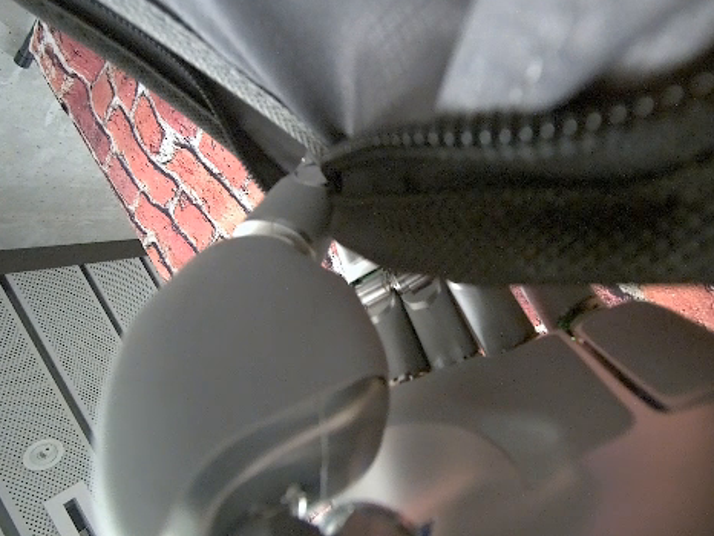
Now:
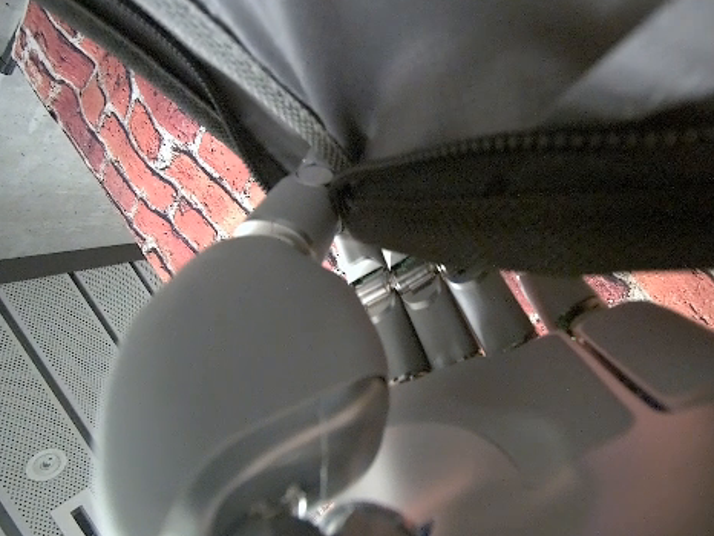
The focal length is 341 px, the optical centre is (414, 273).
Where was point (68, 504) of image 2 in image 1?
[61, 496]
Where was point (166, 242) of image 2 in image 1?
[165, 237]
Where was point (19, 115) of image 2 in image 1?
[35, 108]
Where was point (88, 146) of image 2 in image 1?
[95, 138]
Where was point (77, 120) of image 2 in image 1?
[86, 112]
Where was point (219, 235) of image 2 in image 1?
[218, 231]
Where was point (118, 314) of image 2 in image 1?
[125, 308]
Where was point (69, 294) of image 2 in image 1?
[78, 287]
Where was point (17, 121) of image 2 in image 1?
[34, 114]
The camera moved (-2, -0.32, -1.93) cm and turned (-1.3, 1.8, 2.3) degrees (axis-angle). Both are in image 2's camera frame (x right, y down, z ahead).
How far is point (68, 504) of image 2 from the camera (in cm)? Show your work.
Match in image 1: (61, 496)
Lens distortion: small, but non-square pixels can throw off triangulation
Depth: about 89.3 cm
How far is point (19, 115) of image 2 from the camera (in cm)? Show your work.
Match in image 1: (35, 108)
Lens distortion: small, but non-square pixels can throw off triangulation
Depth: about 78.7 cm
